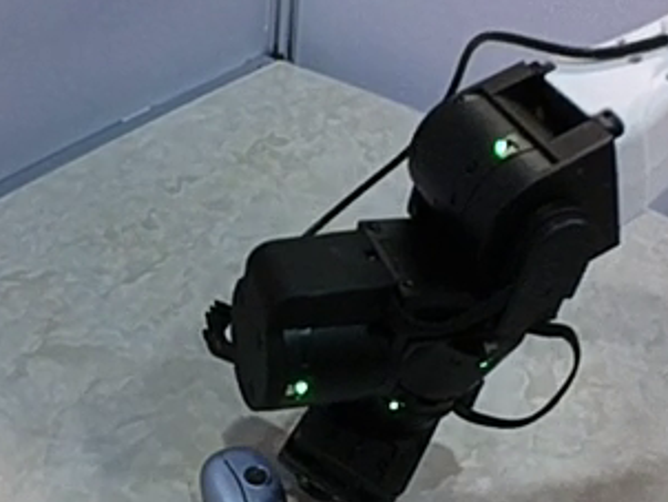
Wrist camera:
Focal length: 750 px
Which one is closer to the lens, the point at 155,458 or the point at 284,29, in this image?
The point at 155,458.
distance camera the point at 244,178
Approximately 29.7 inches.
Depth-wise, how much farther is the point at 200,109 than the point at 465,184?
Approximately 22.7 inches.
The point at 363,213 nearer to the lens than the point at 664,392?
Nope.
